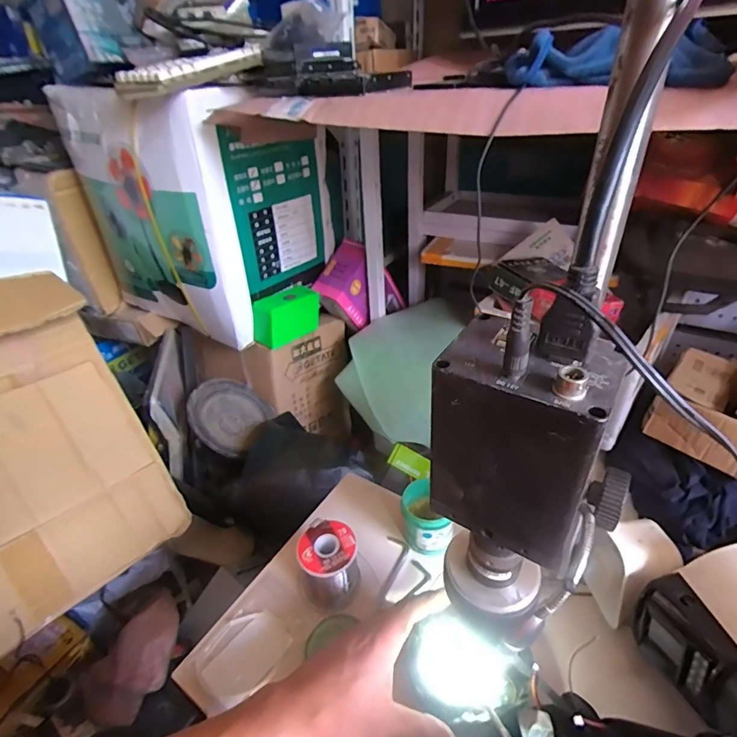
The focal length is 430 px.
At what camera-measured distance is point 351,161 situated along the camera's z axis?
1048 mm

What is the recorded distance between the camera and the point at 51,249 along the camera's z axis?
967 millimetres

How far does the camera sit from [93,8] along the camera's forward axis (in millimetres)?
765

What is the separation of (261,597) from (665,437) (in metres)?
0.746

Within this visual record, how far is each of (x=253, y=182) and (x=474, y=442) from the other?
79.8cm

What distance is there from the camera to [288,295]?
966mm

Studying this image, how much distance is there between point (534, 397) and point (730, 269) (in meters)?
0.891

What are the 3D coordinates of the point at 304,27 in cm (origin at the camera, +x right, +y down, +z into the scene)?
(-9.2, -48.8, 61.9)

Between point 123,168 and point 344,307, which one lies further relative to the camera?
point 344,307

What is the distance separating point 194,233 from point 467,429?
2.597 feet

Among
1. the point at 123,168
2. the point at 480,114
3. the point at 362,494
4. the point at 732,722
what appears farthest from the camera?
the point at 123,168

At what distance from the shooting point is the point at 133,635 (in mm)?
675

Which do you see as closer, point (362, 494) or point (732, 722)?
point (732, 722)

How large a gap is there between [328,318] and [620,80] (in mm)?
916

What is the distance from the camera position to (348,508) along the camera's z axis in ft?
1.898

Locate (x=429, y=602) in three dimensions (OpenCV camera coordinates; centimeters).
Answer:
(5.5, 21.0, 38.7)

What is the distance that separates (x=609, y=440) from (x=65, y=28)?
1.261 metres

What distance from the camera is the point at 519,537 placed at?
0.651 ft

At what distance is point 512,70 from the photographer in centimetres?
50.9

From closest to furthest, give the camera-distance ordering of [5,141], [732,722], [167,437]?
[732,722], [167,437], [5,141]

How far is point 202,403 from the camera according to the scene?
942 mm

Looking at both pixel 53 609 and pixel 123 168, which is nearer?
pixel 53 609

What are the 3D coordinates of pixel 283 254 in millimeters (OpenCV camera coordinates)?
(-187, -251, 948)
